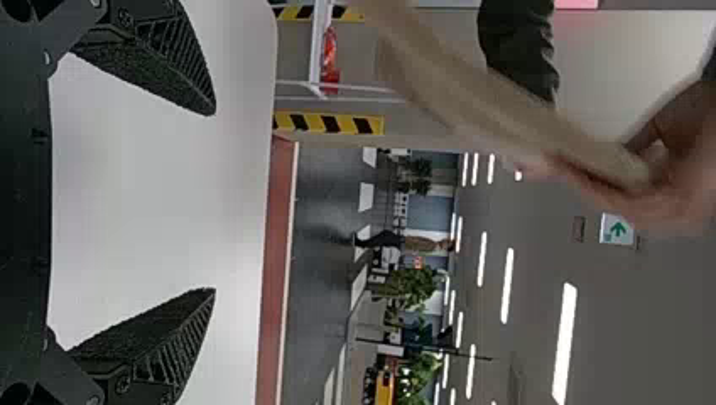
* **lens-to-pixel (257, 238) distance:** 1.7 feet
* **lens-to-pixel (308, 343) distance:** 13.4 feet
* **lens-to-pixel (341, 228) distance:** 17.6 feet
